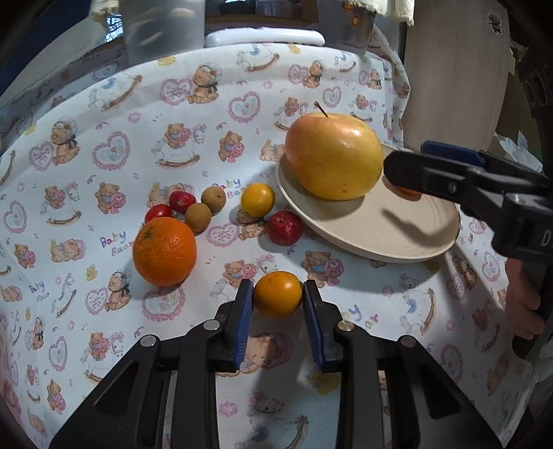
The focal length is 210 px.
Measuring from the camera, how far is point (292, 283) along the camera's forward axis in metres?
0.109

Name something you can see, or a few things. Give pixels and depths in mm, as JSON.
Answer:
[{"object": "small yellow fruit", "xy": [257, 199], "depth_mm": 173}, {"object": "big yellow apple", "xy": [333, 157], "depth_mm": 146}, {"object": "cream plate", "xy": [397, 227], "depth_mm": 173}, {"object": "small yellow-orange fruit", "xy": [277, 294], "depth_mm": 105}, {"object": "red fruit", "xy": [284, 227], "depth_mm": 156}]

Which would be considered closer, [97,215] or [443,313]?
[443,313]

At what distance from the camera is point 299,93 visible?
207 millimetres

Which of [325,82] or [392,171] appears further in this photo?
[325,82]

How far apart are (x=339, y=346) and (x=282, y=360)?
56 millimetres

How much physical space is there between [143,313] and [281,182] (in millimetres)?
153

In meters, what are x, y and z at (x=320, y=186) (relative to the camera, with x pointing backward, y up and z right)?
(-0.170, 0.036, 0.037)

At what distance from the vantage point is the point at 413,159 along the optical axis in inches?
3.15

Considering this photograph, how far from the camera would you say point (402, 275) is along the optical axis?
144mm

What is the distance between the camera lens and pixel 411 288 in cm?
13.5

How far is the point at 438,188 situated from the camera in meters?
0.072

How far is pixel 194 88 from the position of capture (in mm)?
143

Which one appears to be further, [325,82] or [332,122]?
[325,82]

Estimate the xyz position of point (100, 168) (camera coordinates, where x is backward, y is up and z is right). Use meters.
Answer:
(-0.130, 0.053, -0.150)

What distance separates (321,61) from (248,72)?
0.323 feet

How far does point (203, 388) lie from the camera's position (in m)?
0.044
